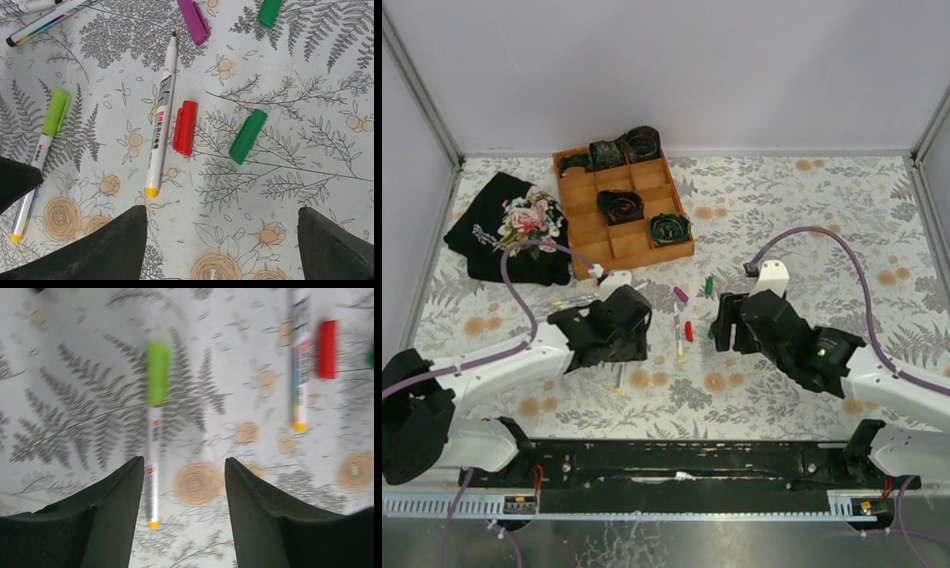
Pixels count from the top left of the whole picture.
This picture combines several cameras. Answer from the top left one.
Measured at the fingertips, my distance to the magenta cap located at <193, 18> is 187mm.
